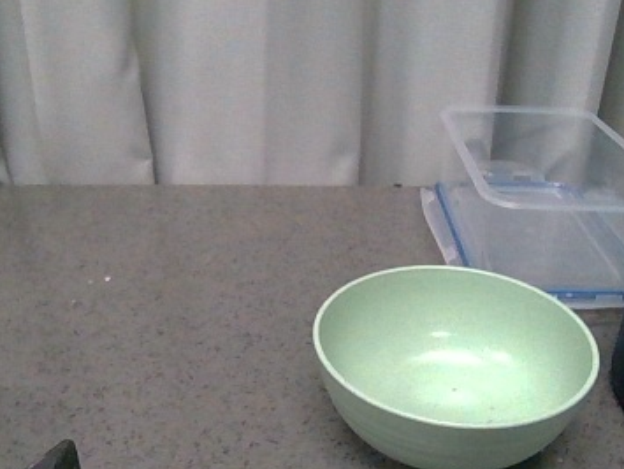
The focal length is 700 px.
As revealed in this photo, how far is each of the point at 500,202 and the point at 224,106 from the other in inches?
11.65

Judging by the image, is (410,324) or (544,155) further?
(544,155)

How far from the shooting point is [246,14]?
0.602m

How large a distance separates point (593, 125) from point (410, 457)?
1.339ft

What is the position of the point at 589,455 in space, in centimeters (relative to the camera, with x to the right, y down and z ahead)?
(14.1, 11.3, 34.9)

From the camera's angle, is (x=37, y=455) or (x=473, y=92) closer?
(x=37, y=455)

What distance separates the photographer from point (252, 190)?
679 millimetres

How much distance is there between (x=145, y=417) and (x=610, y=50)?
0.545 m

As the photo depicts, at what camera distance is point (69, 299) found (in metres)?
0.492

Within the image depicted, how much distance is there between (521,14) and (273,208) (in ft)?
0.924

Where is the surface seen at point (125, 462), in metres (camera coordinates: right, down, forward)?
(-0.094, 0.115, 0.341)

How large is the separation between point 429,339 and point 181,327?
163mm

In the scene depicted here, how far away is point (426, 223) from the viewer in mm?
606

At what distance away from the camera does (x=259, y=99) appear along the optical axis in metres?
0.637

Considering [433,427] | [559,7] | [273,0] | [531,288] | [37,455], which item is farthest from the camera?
[559,7]

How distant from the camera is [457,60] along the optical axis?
2.083 ft

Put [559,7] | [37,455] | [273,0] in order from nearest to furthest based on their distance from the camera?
1. [37,455]
2. [273,0]
3. [559,7]

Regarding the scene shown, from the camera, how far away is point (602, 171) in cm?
58.9

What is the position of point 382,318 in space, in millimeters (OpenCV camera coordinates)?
(39, 48, 392)

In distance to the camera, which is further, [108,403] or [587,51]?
[587,51]

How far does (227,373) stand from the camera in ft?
1.346

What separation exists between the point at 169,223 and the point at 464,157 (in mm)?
256

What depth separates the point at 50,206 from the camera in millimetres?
648
